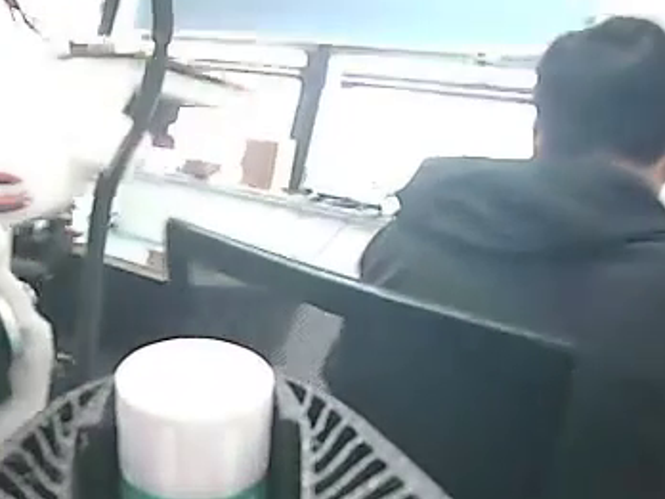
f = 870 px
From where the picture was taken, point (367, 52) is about 2.32 metres away.
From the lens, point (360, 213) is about 2.04 metres away.
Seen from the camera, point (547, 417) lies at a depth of 0.64 metres.
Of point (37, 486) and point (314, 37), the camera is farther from point (314, 37).
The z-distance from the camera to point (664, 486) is 0.75 metres.
